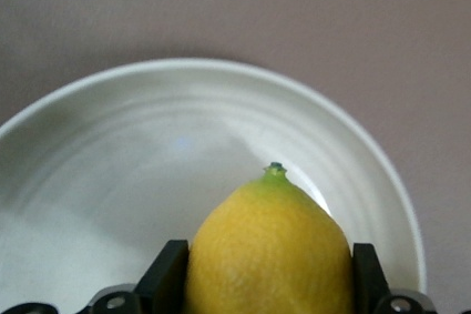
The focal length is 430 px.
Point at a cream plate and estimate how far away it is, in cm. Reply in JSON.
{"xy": [72, 173], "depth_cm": 16.7}
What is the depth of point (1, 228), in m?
0.159
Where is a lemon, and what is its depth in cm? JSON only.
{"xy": [267, 269], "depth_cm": 13.1}
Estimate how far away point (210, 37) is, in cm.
19.0
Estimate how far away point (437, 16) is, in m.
0.216
